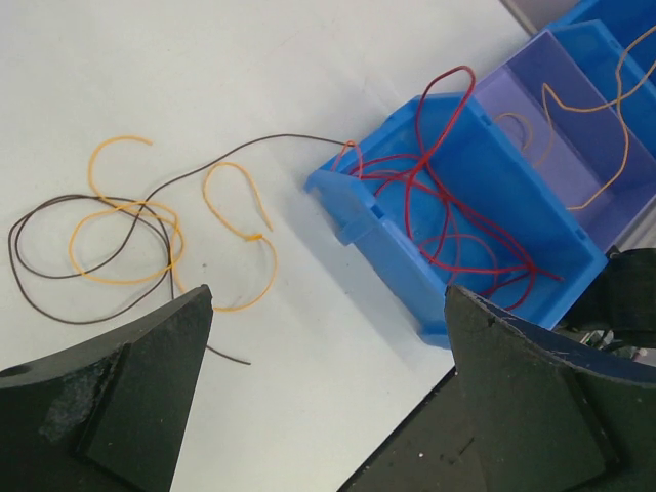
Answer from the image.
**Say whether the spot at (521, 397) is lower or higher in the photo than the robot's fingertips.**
lower

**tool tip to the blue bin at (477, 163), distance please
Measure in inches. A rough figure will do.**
12 in

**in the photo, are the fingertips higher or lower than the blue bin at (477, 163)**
lower

